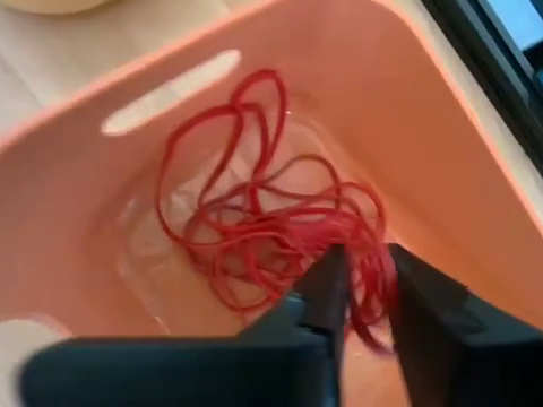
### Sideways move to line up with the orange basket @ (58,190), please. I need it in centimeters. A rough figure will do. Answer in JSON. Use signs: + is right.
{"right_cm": -9}

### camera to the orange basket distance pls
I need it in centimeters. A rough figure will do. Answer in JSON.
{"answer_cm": 11}

